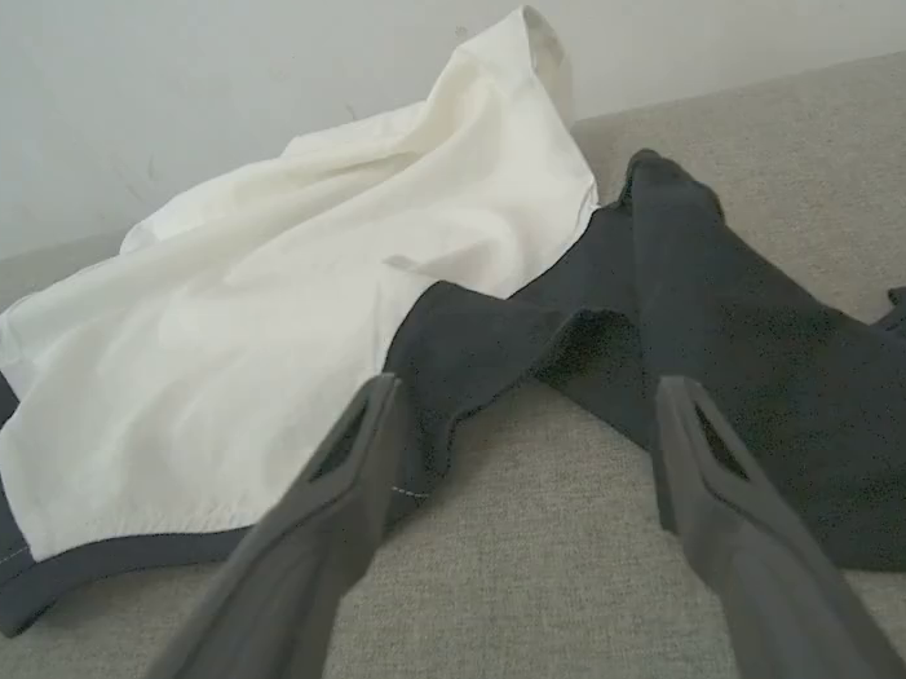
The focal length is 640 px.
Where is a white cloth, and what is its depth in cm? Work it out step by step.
Location: (185, 362)
Edge pixels: (8, 496), (568, 126)
Size in pixels = √((568 − 8)² + (496 − 126)²) = 671 px
Actual size ≈ 28.6 cm
Depth = focal length × actual size / size in pixels = 640 × 28.6 / 671 = 27.3 cm
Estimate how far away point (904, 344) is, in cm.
18.6
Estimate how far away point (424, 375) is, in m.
0.22
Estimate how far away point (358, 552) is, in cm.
8.3
